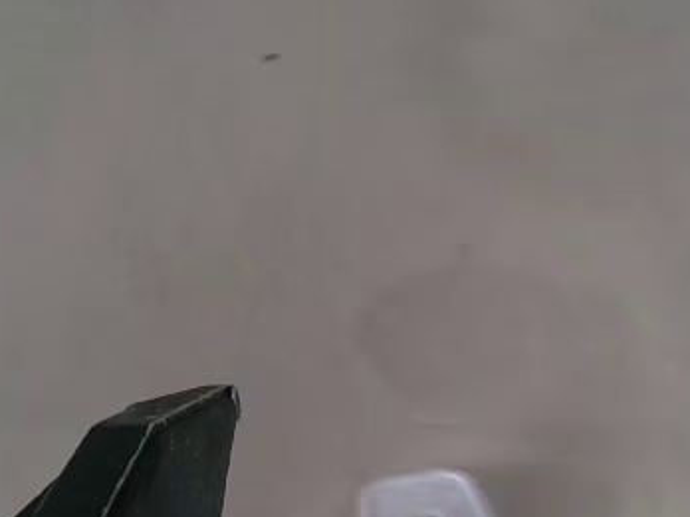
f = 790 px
How far into the scene is the spot at pixel 413,504, counting from the camera? Answer in millimeters. -> 131 mm
How far apart, point to point, are the spot at pixel 211,508 and the spot at pixel 381,193? Answer in millimeters. -> 57 mm
Is the spot at pixel 123,222 more than 60 mm from where the picture was taken? -> yes
Estimate depth: the spot at pixel 581,339. Answer in millimeters. -> 137 mm
I need the actual distance from the spot at pixel 581,339 to the spot at pixel 123,222, not the on-screen one. Answer in millimeters. -> 80 mm
Is the spot at pixel 282,34 more remote from the camera than the spot at pixel 211,508? -> yes
